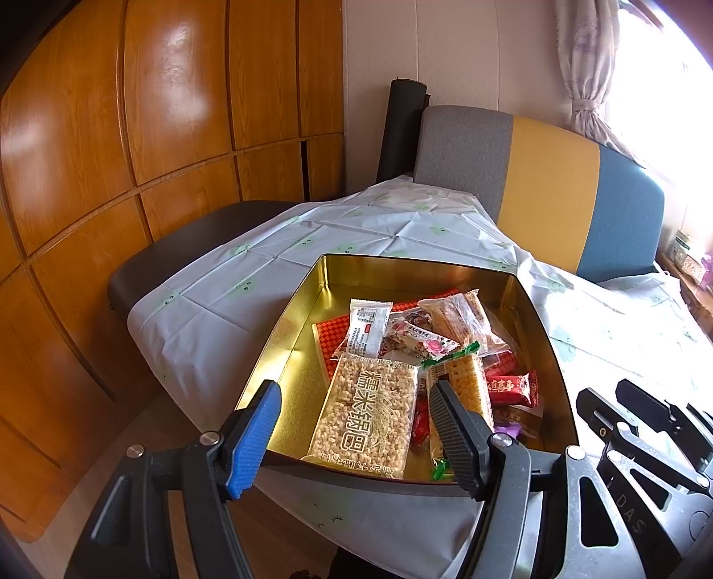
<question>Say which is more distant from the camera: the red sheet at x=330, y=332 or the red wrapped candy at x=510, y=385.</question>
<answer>the red sheet</answer>
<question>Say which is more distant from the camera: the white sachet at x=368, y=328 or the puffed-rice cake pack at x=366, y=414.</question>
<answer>the white sachet</answer>
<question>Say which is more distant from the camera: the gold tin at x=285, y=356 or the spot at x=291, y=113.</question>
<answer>the spot at x=291, y=113</answer>
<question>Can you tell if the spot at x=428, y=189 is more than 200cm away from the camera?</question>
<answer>no</answer>
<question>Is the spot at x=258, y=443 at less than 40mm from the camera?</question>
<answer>no</answer>
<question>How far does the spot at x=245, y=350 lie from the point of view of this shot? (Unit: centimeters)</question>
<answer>30.4cm</answer>
